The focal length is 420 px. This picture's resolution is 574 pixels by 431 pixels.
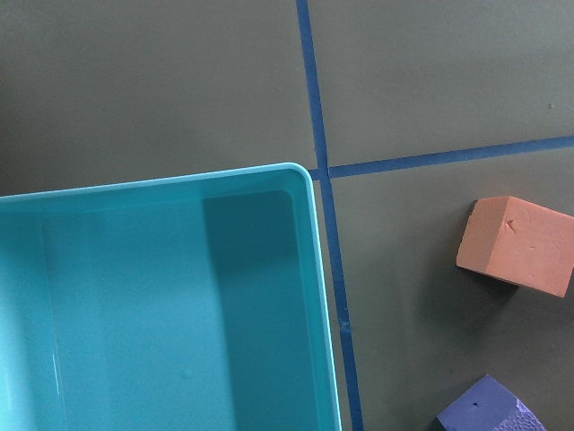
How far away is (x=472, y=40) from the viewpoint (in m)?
0.368

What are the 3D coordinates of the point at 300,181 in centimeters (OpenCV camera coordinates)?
(0.9, -2.5, 29.0)

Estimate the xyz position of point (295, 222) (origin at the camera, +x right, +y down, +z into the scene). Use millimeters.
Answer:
(7, 4, 366)

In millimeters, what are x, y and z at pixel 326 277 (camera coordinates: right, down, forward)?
(35, 53, 370)

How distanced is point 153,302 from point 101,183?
113 millimetres

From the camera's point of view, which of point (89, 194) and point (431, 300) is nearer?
point (89, 194)

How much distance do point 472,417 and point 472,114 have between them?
0.845 feet

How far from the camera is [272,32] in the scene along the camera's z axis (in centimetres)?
36.5

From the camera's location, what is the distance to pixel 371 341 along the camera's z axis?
0.371 meters

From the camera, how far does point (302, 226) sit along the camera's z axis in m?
0.336

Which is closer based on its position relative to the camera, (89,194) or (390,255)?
(89,194)

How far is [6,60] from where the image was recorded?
36.2 cm

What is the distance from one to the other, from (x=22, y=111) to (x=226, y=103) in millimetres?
178

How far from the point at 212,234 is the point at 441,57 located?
256 mm

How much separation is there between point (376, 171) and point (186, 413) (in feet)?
0.888

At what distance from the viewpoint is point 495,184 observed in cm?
37.0

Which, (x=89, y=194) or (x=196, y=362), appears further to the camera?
(x=196, y=362)

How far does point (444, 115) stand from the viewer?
369mm

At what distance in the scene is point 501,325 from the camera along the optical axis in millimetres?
372

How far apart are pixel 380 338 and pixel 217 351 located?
145 millimetres

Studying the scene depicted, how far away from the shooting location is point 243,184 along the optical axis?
0.313 meters
